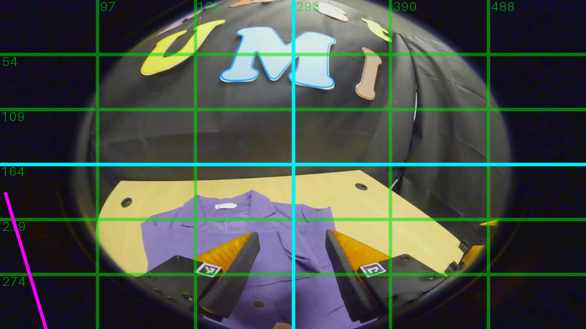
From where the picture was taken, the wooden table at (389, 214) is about 39.3cm away.
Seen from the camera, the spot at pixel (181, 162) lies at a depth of 41.8cm.
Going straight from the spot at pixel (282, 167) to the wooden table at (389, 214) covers 44.1cm.
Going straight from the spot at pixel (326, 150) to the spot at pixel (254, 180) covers 30.8cm.
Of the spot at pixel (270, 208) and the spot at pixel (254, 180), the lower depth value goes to the spot at pixel (270, 208).
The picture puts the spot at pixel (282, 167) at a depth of 56.0cm.
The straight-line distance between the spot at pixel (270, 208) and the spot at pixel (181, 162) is 37.7cm.
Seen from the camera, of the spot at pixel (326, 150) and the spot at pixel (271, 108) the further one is the spot at pixel (326, 150).
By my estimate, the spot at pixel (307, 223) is 32.1cm from the camera.
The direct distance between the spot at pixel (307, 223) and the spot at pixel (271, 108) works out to 38.9cm.
